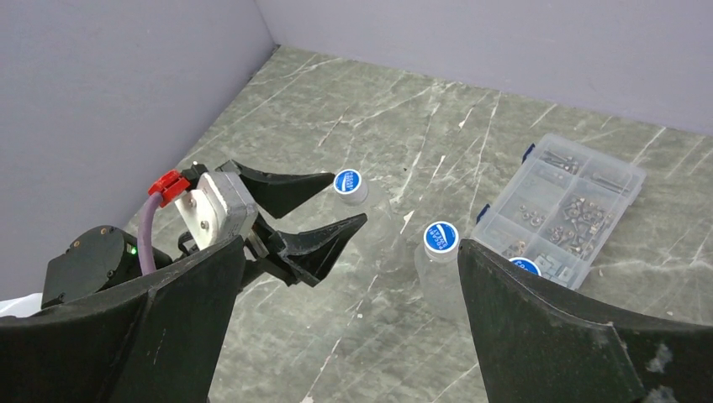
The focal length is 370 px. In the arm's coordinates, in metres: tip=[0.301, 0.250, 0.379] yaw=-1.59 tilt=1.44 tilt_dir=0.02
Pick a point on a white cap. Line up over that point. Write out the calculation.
White cap: pixel (441, 238)
Where the gripper would land: (441, 368)
Gap right in the image ≈ 0.030 m
Gap up in the image ≈ 0.073 m
Image right, in the arm's axes = (cos(yaw), sin(yaw)) = (cos(-1.59), sin(-1.59)) = (-0.019, -1.000)
Image up, in the arm's axes = (-sin(yaw), cos(yaw)) = (1.000, -0.019)
Move = gap right * image right + gap up * image up = 0.030 * (-0.019, -1.000) + 0.073 * (1.000, -0.019) = (0.072, -0.031) m
New position = tip + move = (0.301, 0.250) + (0.072, -0.031) = (0.373, 0.219) m
Length of the move = sqrt(0.072^2 + (-0.031)^2) = 0.078 m
Already lined up (within 0.02 m)? 0.078 >= 0.02, so no
